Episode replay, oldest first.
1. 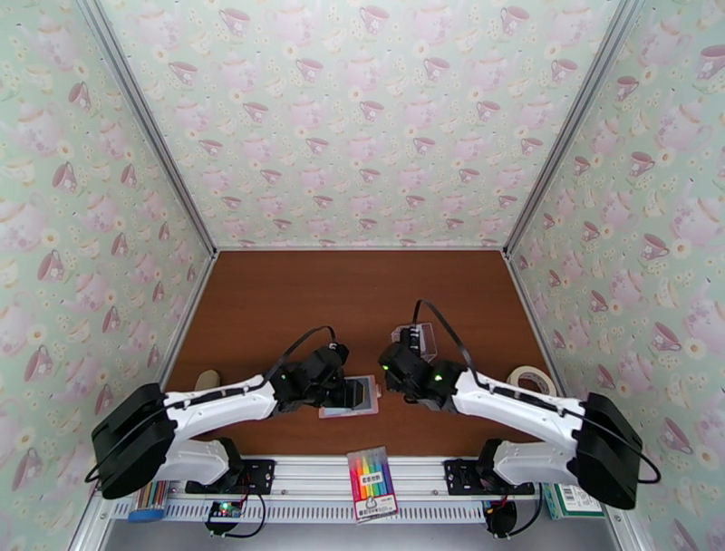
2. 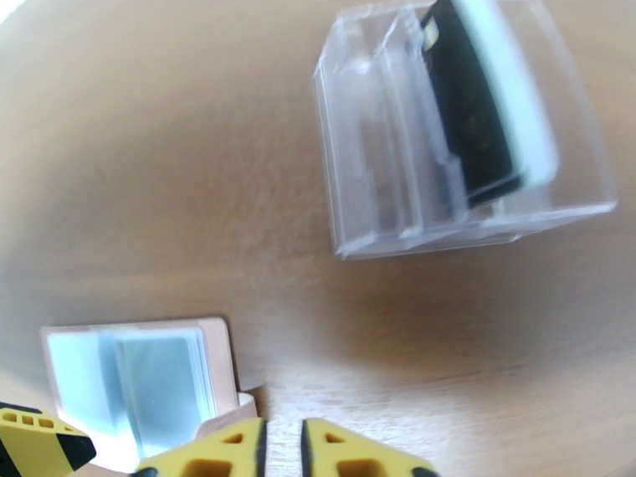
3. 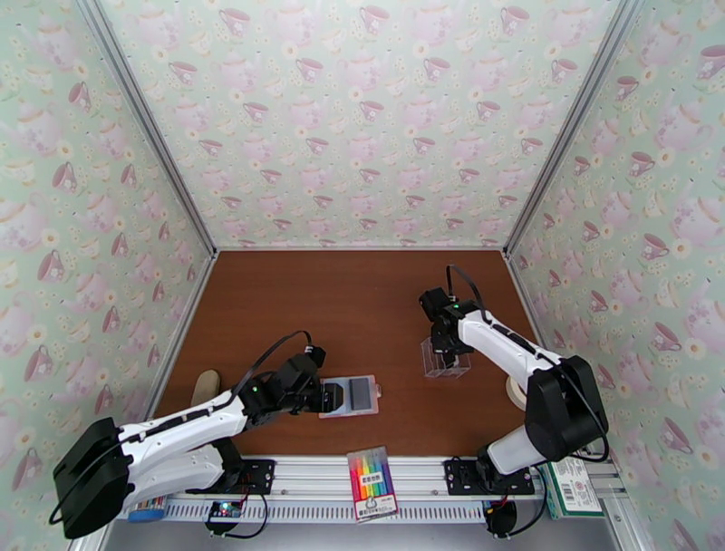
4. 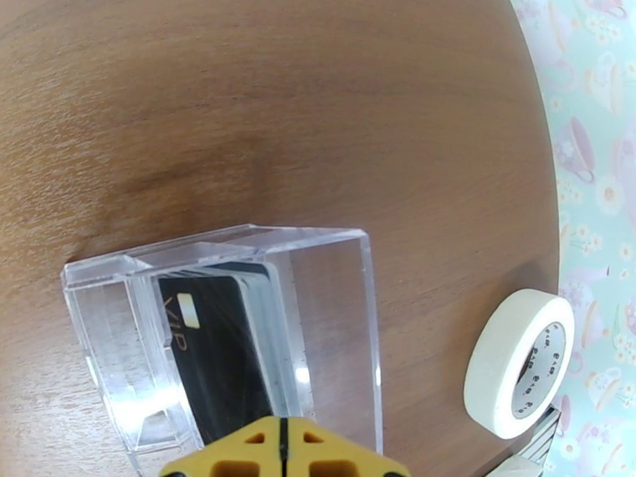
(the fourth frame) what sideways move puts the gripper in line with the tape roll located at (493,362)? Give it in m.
Right: 0.131 meters
